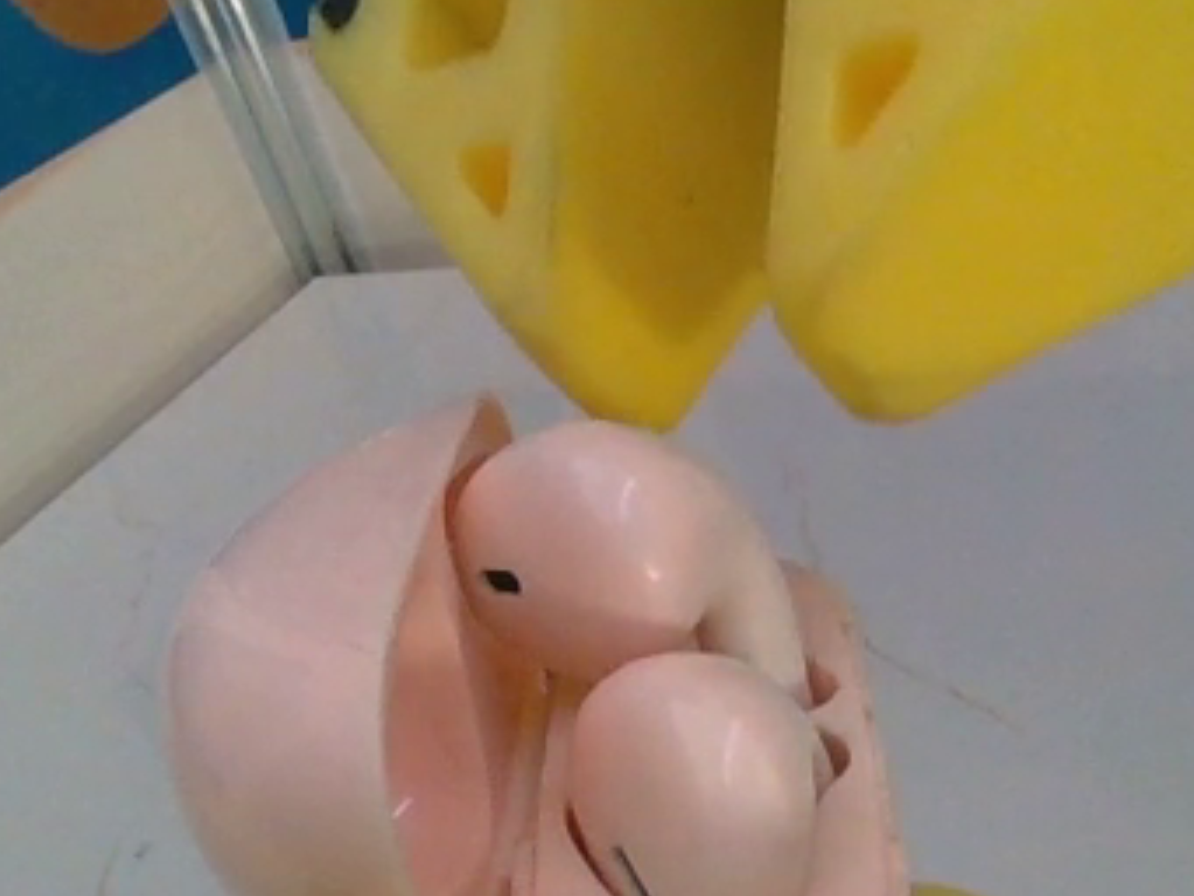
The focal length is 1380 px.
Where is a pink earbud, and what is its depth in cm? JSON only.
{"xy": [688, 761], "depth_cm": 6.5}
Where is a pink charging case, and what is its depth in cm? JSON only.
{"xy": [369, 761], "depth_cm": 6.0}
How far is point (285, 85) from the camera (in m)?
0.817
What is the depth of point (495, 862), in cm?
7.0
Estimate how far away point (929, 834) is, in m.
0.361
